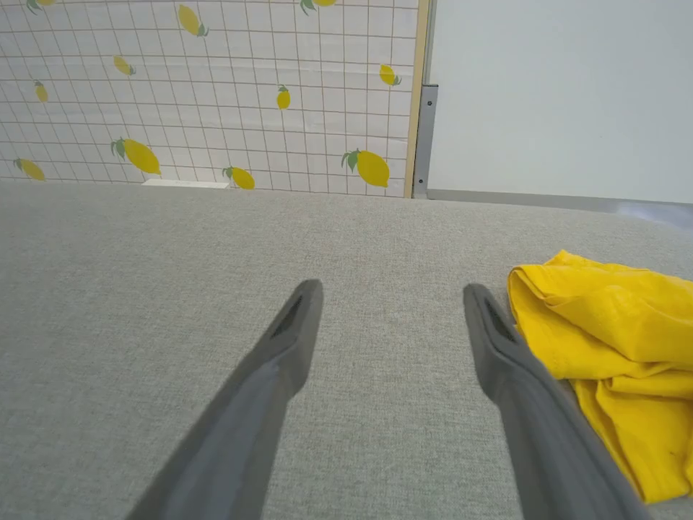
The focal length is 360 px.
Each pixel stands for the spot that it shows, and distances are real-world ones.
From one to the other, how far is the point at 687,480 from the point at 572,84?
1.007 meters

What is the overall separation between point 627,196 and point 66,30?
1518 mm

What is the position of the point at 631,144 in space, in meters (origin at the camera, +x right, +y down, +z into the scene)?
(0.803, -0.326, 0.924)

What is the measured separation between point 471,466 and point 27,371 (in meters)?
0.235

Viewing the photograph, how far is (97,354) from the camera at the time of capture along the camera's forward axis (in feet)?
0.685

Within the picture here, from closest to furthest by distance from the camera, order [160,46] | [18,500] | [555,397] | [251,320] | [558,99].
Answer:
[555,397] < [18,500] < [251,320] < [160,46] < [558,99]

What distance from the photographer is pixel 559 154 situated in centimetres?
96.8

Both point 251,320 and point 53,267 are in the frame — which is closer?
point 251,320

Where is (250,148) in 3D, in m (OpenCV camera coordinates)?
(-0.233, -0.272, 0.895)

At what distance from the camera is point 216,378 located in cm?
19.5

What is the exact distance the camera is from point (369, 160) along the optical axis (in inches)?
34.29

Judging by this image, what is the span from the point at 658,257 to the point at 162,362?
0.404 meters

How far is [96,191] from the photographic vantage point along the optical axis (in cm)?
40.6

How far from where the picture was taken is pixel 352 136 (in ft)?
2.763

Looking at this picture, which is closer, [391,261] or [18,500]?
[18,500]

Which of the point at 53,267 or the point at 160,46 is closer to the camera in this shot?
the point at 53,267

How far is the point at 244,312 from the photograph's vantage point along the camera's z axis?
0.233 m

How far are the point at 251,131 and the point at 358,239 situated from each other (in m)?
0.670

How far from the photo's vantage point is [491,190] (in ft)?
3.476

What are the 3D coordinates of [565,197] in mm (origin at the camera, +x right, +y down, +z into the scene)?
(675, -192, 1041)

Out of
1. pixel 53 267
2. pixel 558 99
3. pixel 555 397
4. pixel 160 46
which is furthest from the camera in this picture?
pixel 558 99

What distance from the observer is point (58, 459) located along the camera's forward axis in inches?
6.44

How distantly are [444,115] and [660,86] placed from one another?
561mm
